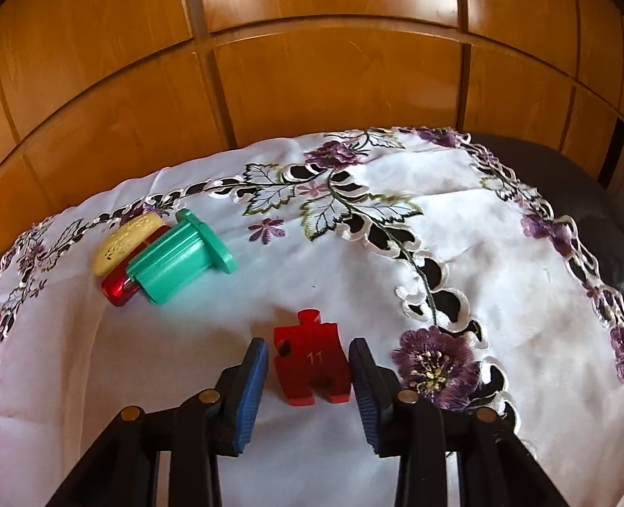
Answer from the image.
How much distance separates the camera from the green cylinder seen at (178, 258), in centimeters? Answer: 15.4
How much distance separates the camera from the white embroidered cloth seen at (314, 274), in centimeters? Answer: 16.8
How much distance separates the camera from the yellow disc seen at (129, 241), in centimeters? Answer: 17.8
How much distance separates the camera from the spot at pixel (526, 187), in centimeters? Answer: 22.5
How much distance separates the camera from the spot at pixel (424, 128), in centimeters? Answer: 32.3
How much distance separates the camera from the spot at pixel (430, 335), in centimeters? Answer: 12.8
